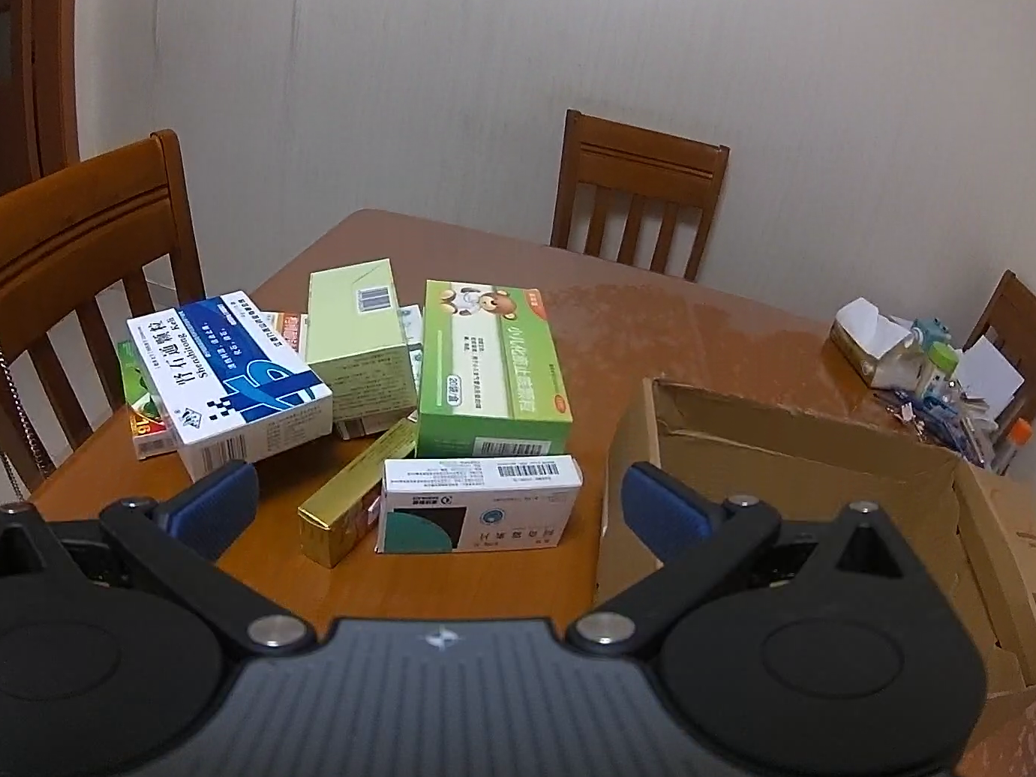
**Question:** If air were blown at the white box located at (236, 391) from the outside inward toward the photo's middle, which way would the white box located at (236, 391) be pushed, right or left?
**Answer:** Right.

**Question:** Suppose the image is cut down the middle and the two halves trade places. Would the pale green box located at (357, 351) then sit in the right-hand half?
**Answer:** Yes.

